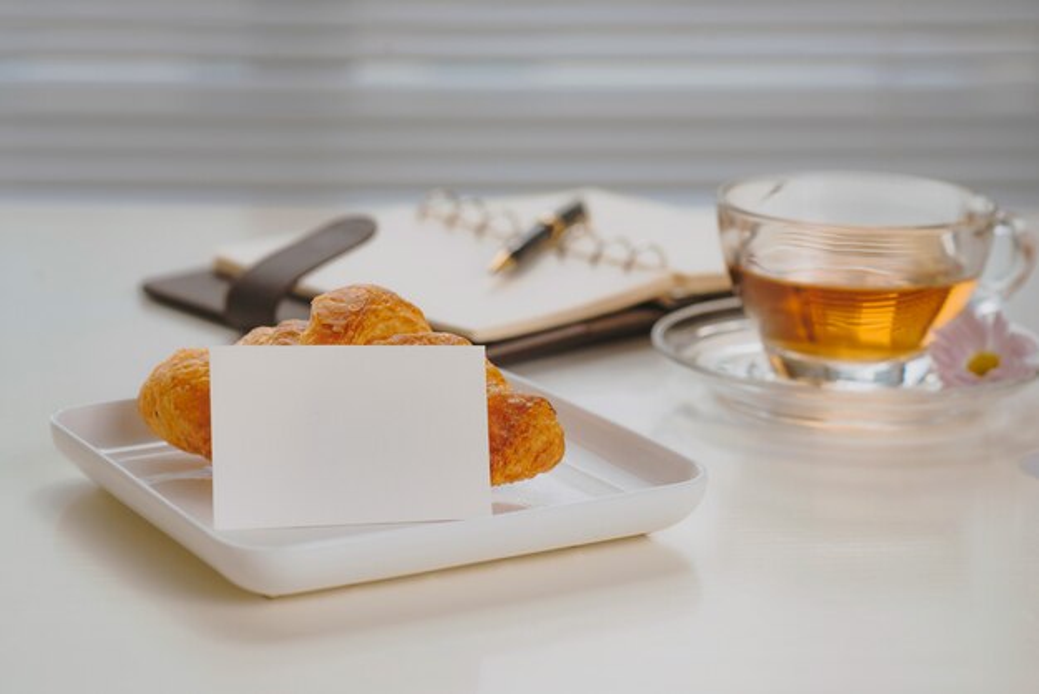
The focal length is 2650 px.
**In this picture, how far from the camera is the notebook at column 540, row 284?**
1.176 meters

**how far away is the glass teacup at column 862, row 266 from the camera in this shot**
1.012 meters

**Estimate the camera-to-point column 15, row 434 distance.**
0.984 meters

